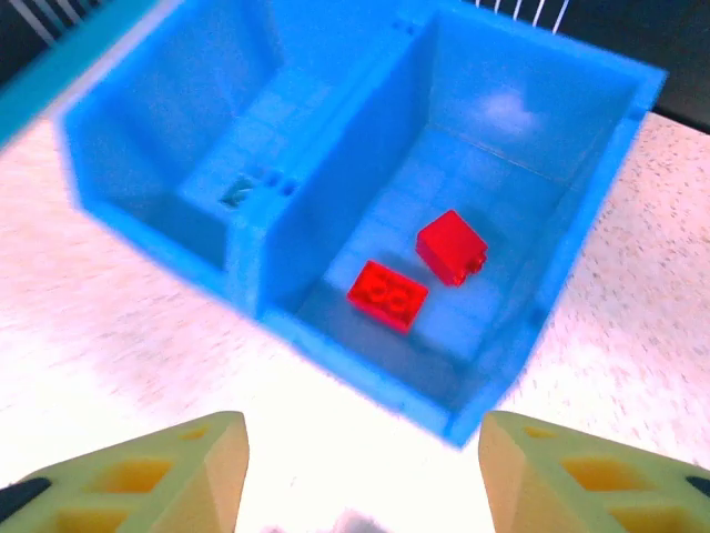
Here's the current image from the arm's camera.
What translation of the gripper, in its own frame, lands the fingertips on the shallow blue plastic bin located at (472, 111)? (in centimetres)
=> Right 8.6 cm, up 3.5 cm and forward 28.4 cm.
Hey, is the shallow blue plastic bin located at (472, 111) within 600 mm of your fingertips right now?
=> Yes.
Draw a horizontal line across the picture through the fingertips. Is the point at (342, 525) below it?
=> Yes.
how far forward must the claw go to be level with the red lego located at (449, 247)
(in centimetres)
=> 20.8 cm.
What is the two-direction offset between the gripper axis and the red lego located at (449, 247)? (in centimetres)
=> Right 6.2 cm and down 4.5 cm.
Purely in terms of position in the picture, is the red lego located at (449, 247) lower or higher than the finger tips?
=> Higher.
